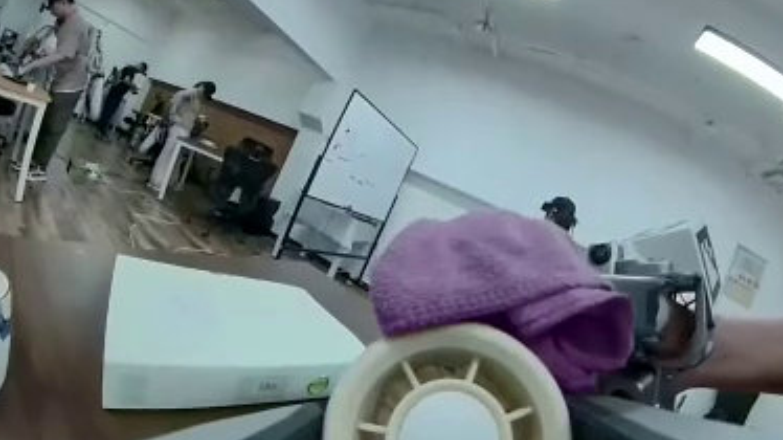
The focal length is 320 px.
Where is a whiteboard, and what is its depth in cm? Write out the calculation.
Location: (369, 156)
Edge pixels: (344, 207), (386, 117)
Apparent size = √((386 - 344)² + (207 - 117)²) = 99 px
Actual size ≈ 87.9 cm
Depth = focal length · actual size / apparent size = 320 · 87.9 / 99 = 284.1 cm
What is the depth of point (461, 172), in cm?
326.7
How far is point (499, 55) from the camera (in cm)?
317.2
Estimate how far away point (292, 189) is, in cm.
360.9
